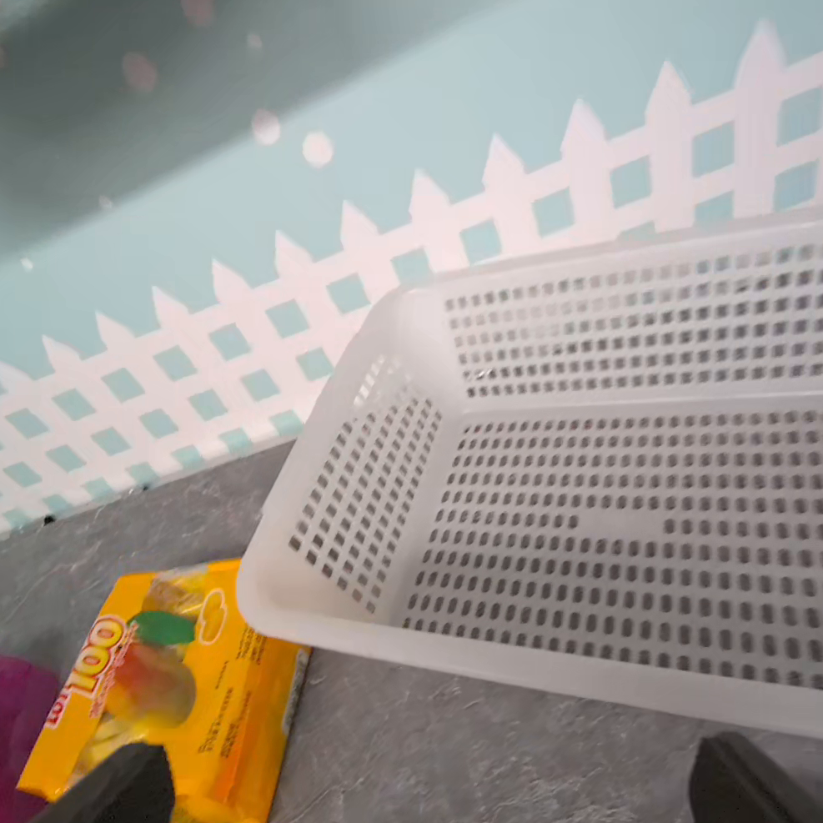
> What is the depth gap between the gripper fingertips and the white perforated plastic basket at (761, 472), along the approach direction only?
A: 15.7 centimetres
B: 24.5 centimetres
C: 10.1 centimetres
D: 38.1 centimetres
B
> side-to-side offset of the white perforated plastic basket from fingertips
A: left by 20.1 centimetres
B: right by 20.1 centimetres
B
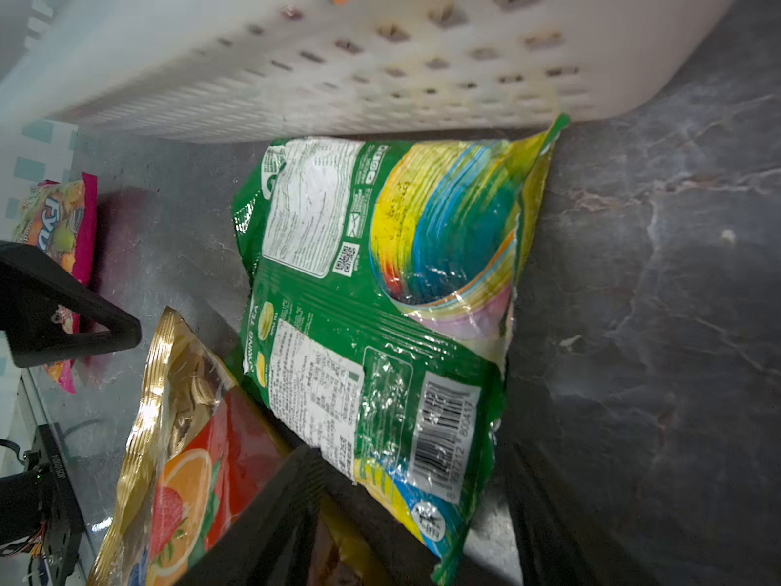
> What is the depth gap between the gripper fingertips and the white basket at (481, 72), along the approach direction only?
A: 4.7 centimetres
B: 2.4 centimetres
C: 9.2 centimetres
B
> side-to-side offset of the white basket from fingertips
Right by 1.4 centimetres.
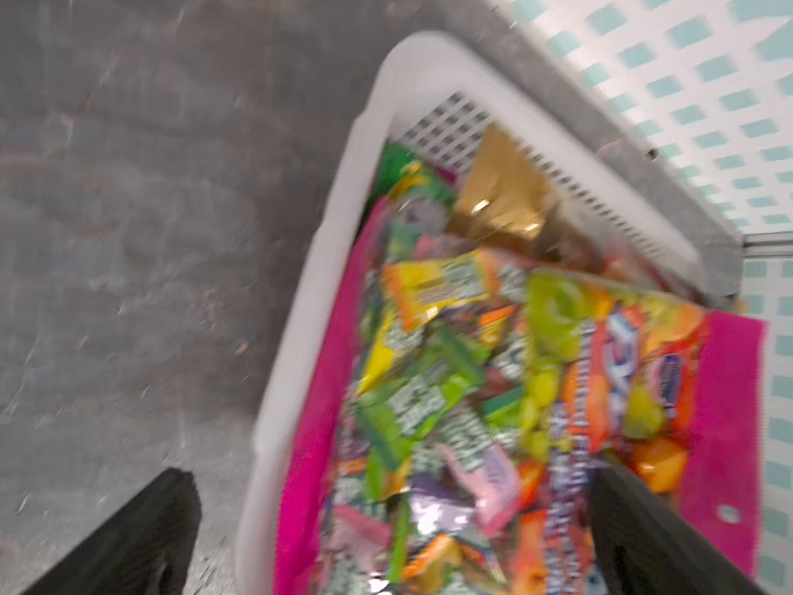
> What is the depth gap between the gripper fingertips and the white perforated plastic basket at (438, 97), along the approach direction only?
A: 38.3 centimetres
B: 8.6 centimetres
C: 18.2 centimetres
C
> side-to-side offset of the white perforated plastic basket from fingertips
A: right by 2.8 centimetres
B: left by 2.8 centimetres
A
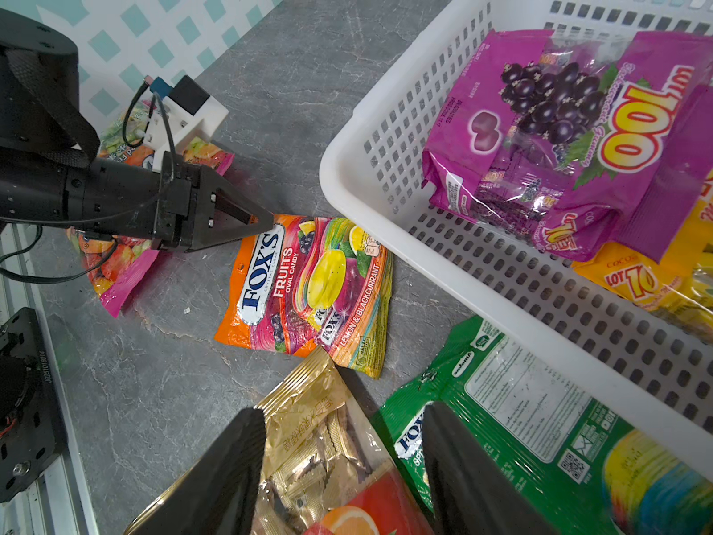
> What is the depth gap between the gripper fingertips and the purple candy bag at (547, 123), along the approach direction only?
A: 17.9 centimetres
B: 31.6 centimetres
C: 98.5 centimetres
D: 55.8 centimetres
A
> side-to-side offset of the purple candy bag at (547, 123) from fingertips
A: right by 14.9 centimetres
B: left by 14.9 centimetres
A
